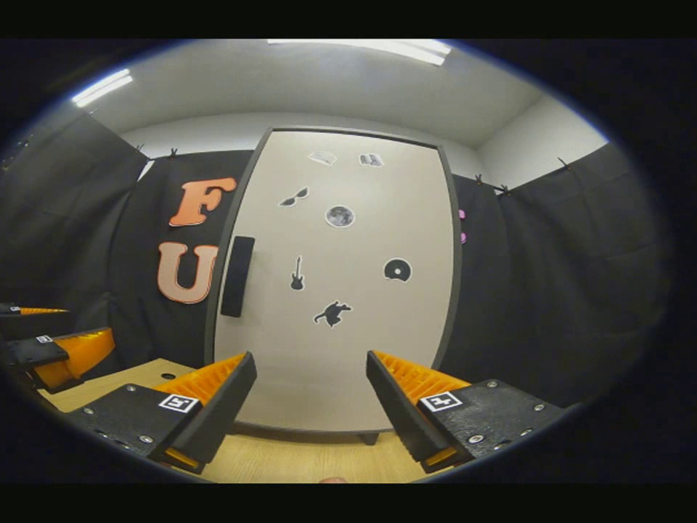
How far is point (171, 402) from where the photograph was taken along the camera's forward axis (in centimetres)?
5.1

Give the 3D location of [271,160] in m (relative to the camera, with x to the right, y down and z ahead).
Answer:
(-0.137, -0.218, 0.378)

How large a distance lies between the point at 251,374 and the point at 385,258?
27.1 centimetres

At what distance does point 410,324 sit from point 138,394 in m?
0.335

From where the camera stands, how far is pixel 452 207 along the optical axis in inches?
15.04

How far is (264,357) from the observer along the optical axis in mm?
297

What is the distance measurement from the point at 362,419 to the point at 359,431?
2.8 centimetres

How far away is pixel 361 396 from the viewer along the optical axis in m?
0.301

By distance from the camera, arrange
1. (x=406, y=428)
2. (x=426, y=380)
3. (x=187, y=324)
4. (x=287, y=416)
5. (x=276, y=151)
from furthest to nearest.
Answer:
(x=187, y=324), (x=276, y=151), (x=287, y=416), (x=426, y=380), (x=406, y=428)

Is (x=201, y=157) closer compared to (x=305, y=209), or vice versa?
(x=305, y=209)

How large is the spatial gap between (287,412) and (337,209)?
0.378m

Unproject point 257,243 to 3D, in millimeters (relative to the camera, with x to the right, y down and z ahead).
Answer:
(-138, -32, 333)

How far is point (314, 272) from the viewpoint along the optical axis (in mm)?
335

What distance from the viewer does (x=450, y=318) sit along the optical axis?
0.330 m

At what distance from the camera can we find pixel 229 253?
320 mm

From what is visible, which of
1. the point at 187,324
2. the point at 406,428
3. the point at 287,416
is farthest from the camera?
the point at 187,324

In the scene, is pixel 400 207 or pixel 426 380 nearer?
pixel 426 380

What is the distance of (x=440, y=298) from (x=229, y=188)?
94.2 centimetres

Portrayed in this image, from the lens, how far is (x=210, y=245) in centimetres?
80.2

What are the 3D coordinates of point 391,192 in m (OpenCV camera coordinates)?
(0.079, -0.136, 0.385)

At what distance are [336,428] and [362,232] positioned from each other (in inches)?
14.30

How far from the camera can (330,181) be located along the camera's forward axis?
1.241 feet
